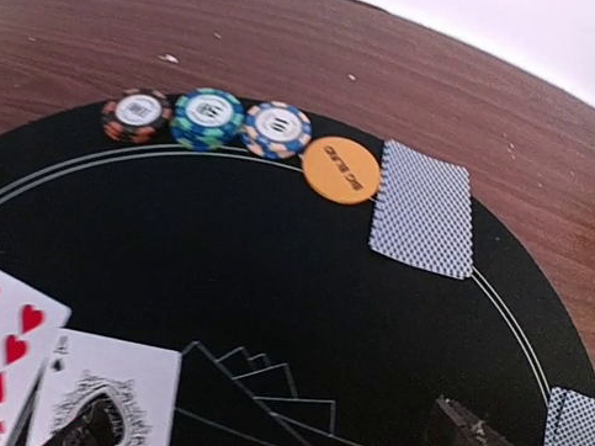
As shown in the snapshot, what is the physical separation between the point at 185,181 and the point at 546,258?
0.796 feet

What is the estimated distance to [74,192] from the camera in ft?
0.682

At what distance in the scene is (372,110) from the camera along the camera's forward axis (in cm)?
29.4

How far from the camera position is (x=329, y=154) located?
0.830 feet

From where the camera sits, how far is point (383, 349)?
0.199 meters

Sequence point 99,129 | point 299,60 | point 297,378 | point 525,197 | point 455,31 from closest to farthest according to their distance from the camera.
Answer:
point 297,378 → point 99,129 → point 525,197 → point 299,60 → point 455,31

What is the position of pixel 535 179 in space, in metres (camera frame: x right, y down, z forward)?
(0.190, -0.033, 0.297)

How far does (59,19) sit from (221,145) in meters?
0.210

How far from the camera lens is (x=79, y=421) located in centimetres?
7.7

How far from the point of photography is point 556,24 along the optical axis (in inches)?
14.23

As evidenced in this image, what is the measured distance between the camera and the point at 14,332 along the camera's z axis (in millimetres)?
162

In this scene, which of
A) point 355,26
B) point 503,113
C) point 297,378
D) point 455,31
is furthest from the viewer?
point 455,31

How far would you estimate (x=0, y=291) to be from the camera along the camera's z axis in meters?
0.169

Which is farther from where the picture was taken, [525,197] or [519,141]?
[519,141]

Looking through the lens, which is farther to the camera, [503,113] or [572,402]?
[503,113]

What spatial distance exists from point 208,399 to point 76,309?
75 millimetres

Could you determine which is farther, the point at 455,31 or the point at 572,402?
the point at 455,31

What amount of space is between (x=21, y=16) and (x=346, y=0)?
1.035ft

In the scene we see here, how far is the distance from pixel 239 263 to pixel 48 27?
0.878 feet

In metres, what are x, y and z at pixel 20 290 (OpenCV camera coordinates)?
(-0.136, 0.035, 0.173)

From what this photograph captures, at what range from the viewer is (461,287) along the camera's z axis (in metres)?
0.227

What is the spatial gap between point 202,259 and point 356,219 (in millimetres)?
89

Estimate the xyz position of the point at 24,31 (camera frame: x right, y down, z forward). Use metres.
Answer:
(-0.230, -0.162, 0.275)
